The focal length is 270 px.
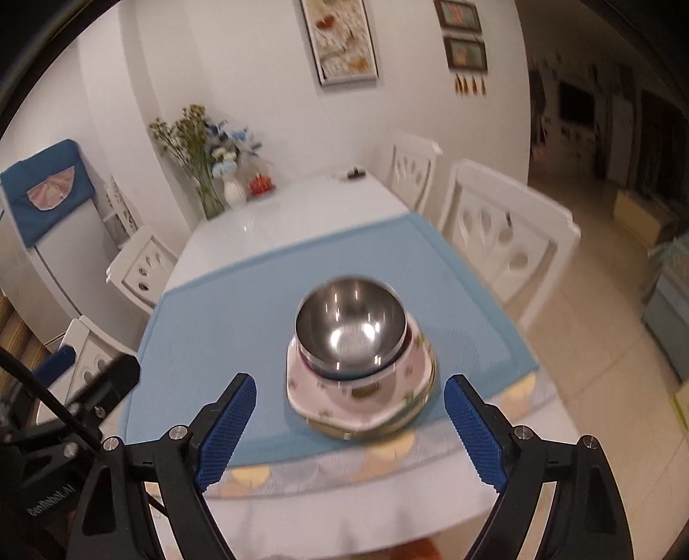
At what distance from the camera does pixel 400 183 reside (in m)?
0.930

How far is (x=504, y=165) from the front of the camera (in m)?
1.326

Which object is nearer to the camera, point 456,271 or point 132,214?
point 456,271

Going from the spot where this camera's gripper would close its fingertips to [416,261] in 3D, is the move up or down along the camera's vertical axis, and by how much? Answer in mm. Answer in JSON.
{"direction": "up", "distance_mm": 133}

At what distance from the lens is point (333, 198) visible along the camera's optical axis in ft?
2.915

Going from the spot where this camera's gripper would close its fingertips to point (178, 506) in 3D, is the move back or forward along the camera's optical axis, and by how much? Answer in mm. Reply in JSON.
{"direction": "back", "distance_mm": 85}

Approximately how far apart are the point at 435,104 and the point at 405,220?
0.858 meters

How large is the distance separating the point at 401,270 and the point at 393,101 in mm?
948

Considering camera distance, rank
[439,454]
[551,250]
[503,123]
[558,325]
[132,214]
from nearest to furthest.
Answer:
[439,454], [551,250], [132,214], [503,123], [558,325]

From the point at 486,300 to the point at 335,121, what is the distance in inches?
38.95

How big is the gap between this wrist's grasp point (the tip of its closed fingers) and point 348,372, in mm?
173

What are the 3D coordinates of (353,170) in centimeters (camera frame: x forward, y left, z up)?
(107.5, -3.6, 59.3)

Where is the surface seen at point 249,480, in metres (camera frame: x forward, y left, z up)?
(0.318, 0.143, -0.262)

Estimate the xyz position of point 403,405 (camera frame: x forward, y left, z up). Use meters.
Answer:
(0.313, -0.072, -0.125)

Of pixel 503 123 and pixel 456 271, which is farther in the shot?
pixel 503 123

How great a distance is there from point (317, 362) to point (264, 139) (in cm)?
104.6

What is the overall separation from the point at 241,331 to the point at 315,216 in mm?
466

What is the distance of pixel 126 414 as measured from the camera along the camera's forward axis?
40.8 centimetres

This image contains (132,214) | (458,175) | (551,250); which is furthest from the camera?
(132,214)

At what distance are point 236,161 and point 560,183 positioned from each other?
3.630 meters

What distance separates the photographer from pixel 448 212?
2.151 ft

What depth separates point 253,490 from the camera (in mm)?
307

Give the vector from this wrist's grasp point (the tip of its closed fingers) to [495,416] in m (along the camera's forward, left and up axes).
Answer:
(-0.045, -0.056, -0.006)

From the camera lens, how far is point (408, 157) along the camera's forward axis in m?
0.842

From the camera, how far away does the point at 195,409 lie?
410 millimetres

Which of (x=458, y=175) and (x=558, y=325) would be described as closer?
(x=458, y=175)

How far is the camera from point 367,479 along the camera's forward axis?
294mm
